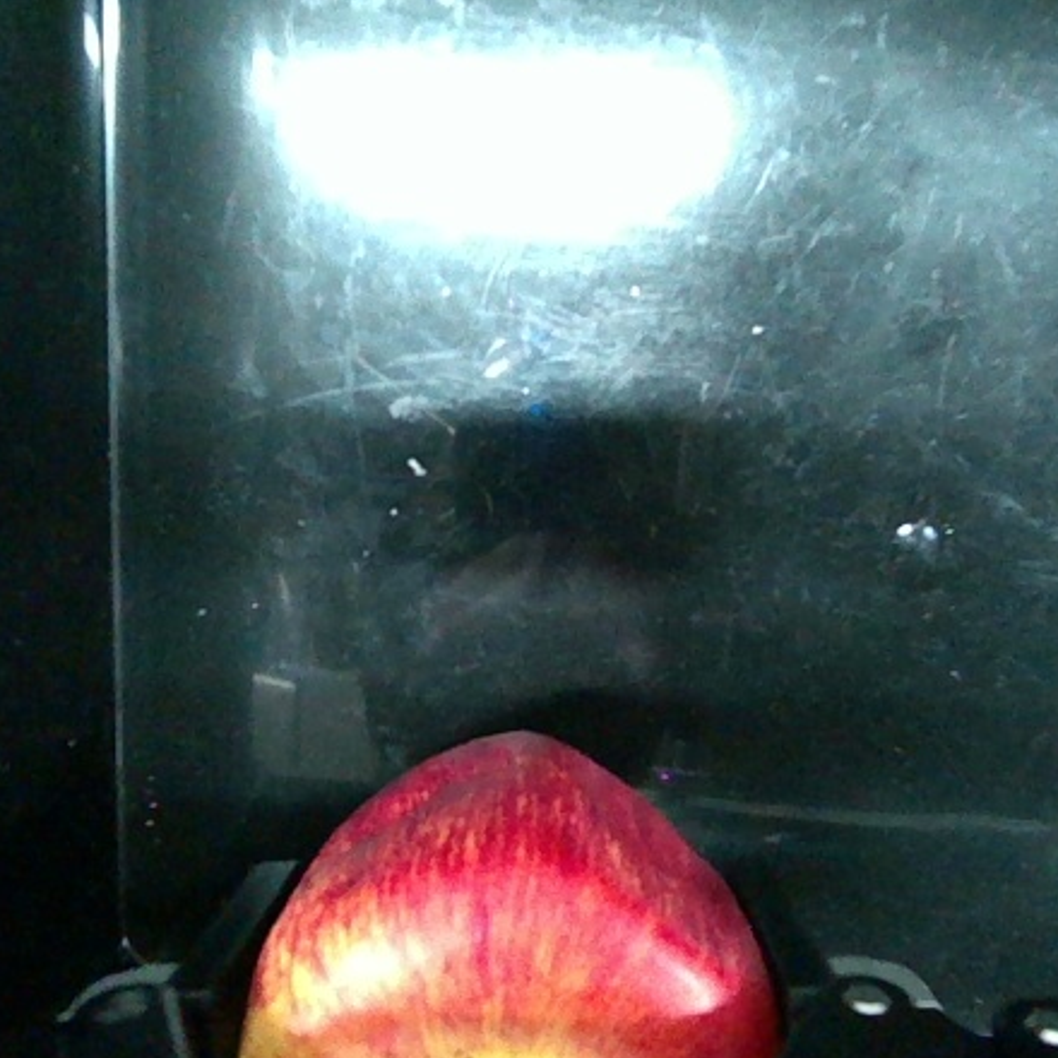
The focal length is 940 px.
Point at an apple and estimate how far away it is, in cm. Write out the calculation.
Position in the image: (508, 883)
Opposite edges: (277, 920), (746, 920)
Apparent size = 746 - 277 = 469 px
True size: about 6.3 cm
Depth = focal length * true size / apparent size = 940 * 6.3 / 469 = 12.6 cm
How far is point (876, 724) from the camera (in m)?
0.185
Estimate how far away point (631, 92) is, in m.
0.155
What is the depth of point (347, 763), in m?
0.185
